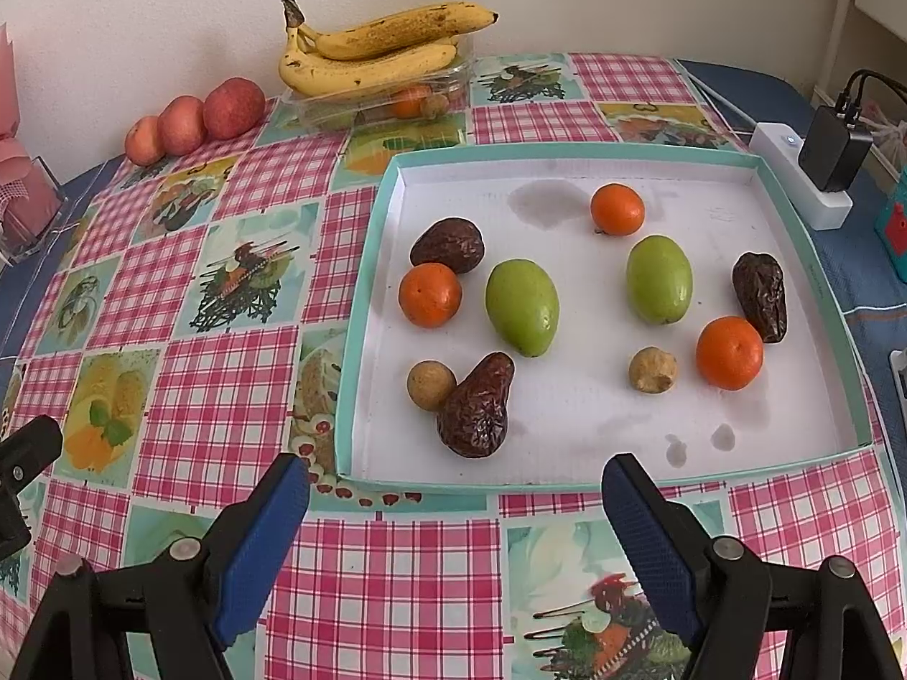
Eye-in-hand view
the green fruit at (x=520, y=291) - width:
4 cm.
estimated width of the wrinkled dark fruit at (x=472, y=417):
3 cm.
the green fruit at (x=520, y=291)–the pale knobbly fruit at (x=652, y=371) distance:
8 cm.
